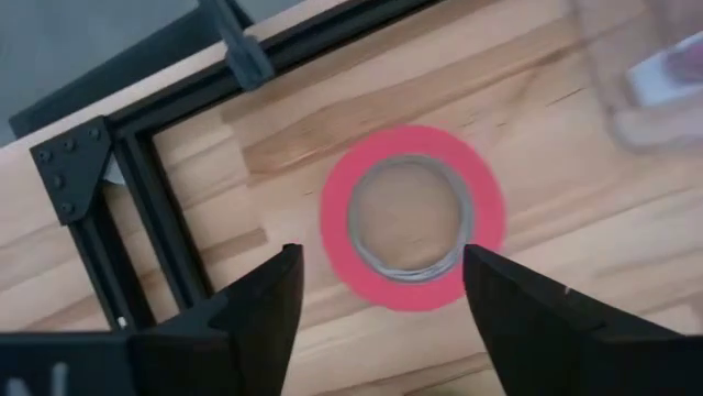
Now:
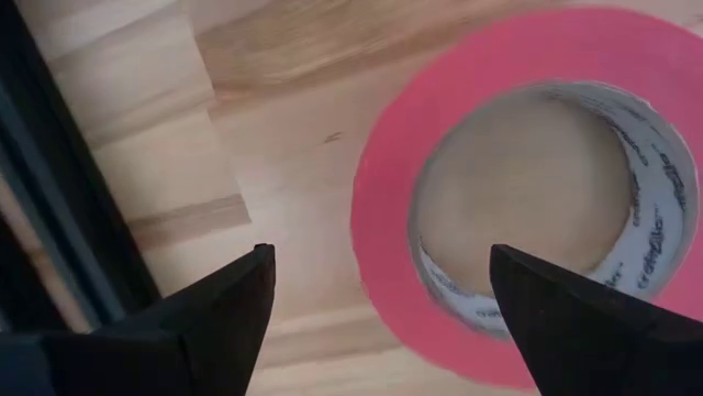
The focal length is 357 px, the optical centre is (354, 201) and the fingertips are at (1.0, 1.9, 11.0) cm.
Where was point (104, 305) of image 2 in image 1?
[190, 296]
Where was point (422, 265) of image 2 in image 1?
[363, 256]
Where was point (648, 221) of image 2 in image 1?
[466, 217]
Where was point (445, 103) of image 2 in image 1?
[356, 171]
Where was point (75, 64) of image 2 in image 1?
[179, 168]
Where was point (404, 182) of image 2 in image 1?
[342, 208]
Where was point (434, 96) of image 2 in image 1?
[350, 167]
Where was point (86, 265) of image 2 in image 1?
[181, 273]
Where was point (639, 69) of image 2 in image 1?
[435, 149]
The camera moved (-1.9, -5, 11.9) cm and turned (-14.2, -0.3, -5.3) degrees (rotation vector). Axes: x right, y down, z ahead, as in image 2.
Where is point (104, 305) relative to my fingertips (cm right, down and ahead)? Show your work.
Same point in image 1: (190, 296)
Lens distortion: small
Corrected for the turn = (190, 296) rotated by (14.2, 0.3, 5.3) degrees = (193, 191)
Shift in y = 191 - 305 = -114 px
Pixels from centre = 191 - 201 = -10 px
Depth = (focal length * move down - pixels from centre * move ahead) / shift = (357 * (-5) - (-10) * 11.9) / (-114) = (-1785 - (-119)) / (-114) = -1666 / (-114) = 14.6 cm
Right of the camera = (x - centre x) * depth / focal length = (104 - 354) * 14.6 / 357 = -10.2 cm
Down from the camera = (y - centre y) * depth / focal length = (305 - 201) * 14.6 / 357 = 4.3 cm
From the fingertips = (right, down, depth) - fingertips = (-10.2, 4.3, 14.6) - (1.0, 1.9, 11.0) = (-11.2, 2.4, 3.6) cm
If I closed now, would that point be between the fingertips? no
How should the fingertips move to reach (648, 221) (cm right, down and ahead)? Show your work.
Same point in image 1: (466, 217)
Lens distortion: small
Corrected for the turn = (466, 217) rotated by (14.2, 0.3, 5.3) degrees = (472, 138)
Shift in x = 472 - 648 = -176 px
Pixels from centre = 472 - 354 = 118 px
Depth = (focal length * move right - pixels from centre * move ahead) / shift = (357 * (-1.9) - 118 * 11.9) / (-176) = (-678.3 - 1404.2) / (-176) = -2082.5 / (-176) = 11.8 cm
Right of the camera ~ 9.9 cm
Down from the camera ~ 0.7 cm
From the fingertips = (right, down, depth) - fingertips = (9.9, 0.7, 11.8) - (1.0, 1.9, 11.0) = (8.9, -1.2, 0.8) cm
If I closed now, would that point be between the fingertips? no
